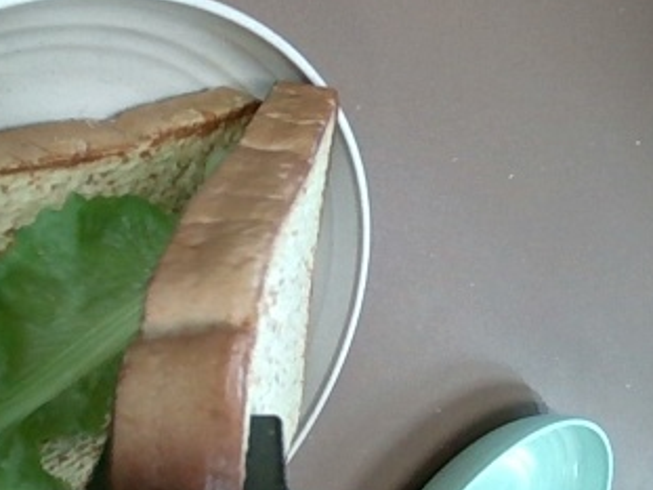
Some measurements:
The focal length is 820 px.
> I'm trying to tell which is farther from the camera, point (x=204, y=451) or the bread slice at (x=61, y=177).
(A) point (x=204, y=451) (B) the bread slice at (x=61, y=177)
(B) the bread slice at (x=61, y=177)
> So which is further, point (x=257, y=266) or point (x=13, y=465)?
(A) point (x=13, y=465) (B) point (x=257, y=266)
(A) point (x=13, y=465)
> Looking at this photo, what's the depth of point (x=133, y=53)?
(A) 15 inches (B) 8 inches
(B) 8 inches
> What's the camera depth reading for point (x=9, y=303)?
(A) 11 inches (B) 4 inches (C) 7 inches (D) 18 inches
(C) 7 inches
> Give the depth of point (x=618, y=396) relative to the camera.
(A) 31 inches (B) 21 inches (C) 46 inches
(B) 21 inches
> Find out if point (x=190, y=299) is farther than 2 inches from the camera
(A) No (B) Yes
(B) Yes
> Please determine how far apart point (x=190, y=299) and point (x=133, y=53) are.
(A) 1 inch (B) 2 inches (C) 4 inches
(C) 4 inches
